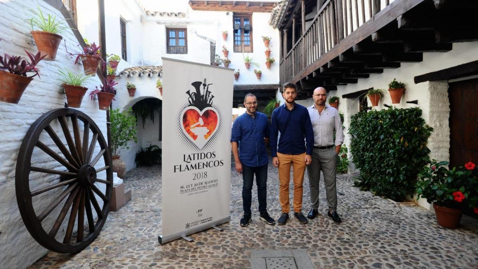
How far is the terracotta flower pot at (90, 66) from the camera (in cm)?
353.3
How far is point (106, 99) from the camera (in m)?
4.000
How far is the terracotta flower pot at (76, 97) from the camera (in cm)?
320.5
